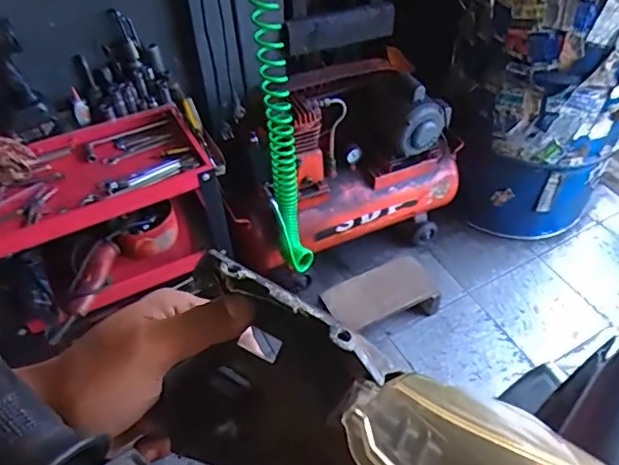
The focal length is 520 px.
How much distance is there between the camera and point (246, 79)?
1.196m

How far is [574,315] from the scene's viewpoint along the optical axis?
1457 millimetres

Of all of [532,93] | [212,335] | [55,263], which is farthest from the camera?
[532,93]

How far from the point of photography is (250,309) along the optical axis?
288mm

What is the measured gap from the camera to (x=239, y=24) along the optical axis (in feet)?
3.559

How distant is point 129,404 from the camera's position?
25.1cm

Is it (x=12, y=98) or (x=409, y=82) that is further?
(x=409, y=82)

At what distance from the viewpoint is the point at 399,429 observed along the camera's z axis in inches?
8.93

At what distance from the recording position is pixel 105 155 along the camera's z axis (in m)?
1.171

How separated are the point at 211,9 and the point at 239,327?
36.12 inches

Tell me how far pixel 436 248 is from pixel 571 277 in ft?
1.357

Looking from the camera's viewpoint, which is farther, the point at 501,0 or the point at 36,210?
the point at 501,0

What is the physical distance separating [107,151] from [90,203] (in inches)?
7.41

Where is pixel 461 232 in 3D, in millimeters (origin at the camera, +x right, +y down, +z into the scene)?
(487, 1, 1638)

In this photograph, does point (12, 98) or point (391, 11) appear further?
point (391, 11)

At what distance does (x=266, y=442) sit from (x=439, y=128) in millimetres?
1213

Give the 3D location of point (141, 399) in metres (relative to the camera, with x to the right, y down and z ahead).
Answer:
(-0.079, 0.079, 0.254)

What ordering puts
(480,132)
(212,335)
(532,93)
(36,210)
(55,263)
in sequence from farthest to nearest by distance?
(480,132) → (532,93) → (55,263) → (36,210) → (212,335)

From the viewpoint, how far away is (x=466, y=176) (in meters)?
1.549

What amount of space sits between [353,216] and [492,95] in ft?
1.656

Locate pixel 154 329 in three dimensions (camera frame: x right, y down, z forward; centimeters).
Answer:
(-7.7, 4.8, 26.6)

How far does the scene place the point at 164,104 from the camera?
47.71 inches

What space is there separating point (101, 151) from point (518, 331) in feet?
3.850
